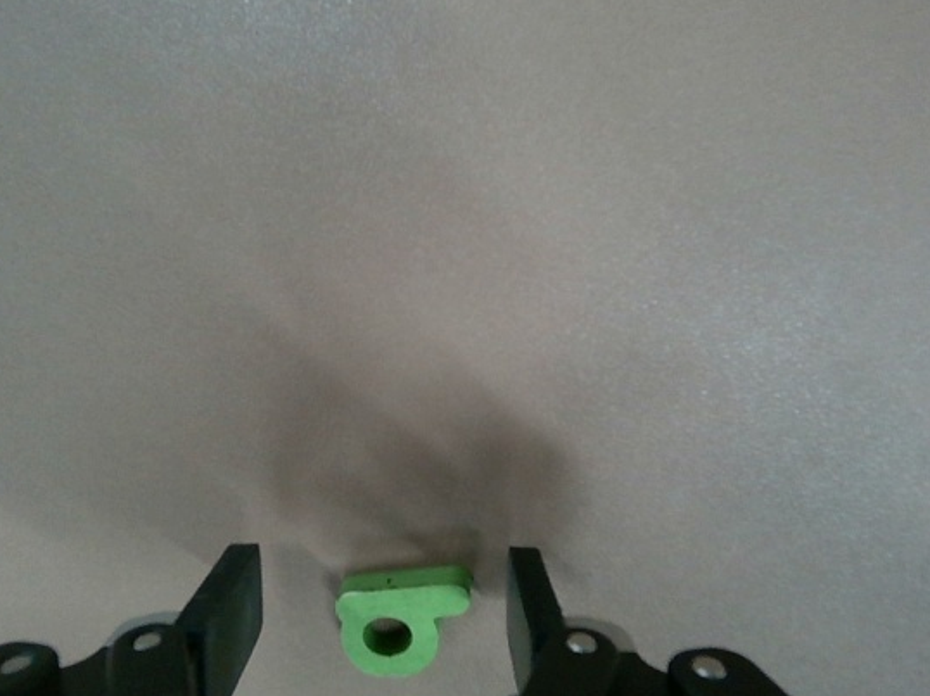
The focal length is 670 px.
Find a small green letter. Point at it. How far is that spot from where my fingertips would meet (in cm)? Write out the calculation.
Where the fingertips would meet: pixel (381, 602), depth ≈ 16.4 cm
Small green letter: pixel (396, 612), depth ≈ 15.4 cm
Ahead = object depth - fingertip depth = 15.4 - 16.4 = -1.0 cm
Right of the fingertips ≈ 0.4 cm
Down from the fingertips ≈ -0.1 cm
Total distance = √(ahead² + right² + down²) = √((-1.0)² + 0.4² + (-0.1)²) = 1.1 cm
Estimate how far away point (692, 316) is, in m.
0.144
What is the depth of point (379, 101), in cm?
14.0
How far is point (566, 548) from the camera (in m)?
0.157
